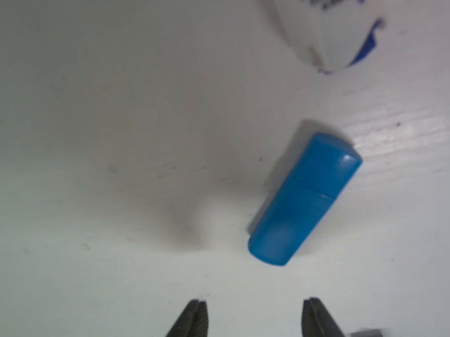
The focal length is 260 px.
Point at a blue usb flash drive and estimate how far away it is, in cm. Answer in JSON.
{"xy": [305, 199], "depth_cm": 8.6}
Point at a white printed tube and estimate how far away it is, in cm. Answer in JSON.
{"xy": [326, 4], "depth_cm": 4.7}
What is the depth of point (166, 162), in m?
0.087
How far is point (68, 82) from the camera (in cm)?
7.4
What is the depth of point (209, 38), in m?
0.066
